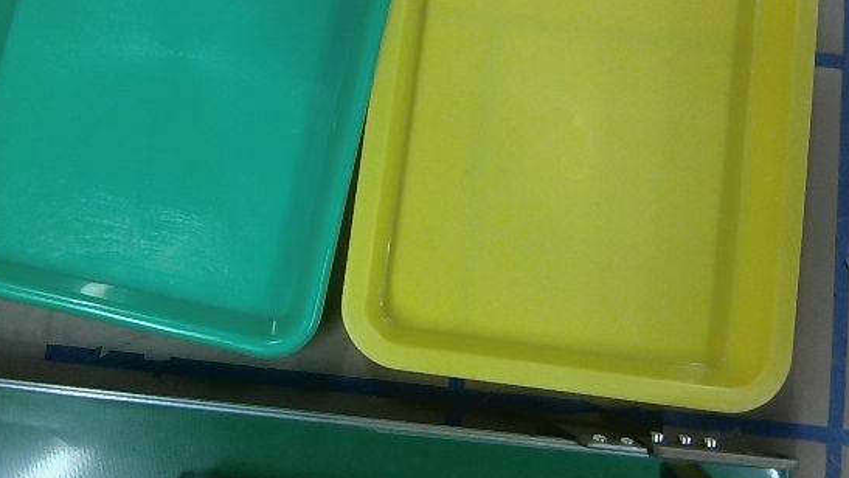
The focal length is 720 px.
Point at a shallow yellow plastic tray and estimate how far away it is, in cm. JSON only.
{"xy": [584, 179], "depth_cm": 44.8}
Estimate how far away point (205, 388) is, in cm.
43.3
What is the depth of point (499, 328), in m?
0.438
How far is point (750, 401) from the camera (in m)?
0.409
